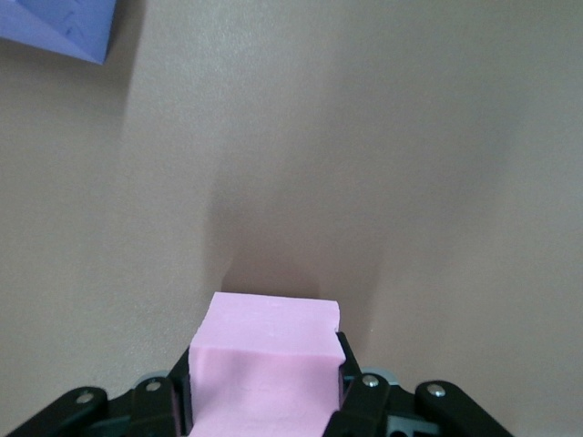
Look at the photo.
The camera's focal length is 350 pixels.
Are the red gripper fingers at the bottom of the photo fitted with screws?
The gripper fingers are black, not red, and they do have screws in them.
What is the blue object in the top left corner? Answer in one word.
Block
how far away is point <556, 279> from the pink cube at pixel <267, 365>
Use inches.
6.8 in.
How far into the scene is point <535, 309>, counting from the camera? Use inches.
7.7 in.
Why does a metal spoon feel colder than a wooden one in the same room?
Metal conducts heat away from your hand faster than wood does.
What's nearer the camera in this picture, the pink cube at pixel <267, 365> or point <444, 80>?
The pink cube at pixel <267, 365>.
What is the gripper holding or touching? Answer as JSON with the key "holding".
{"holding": "pink block"}
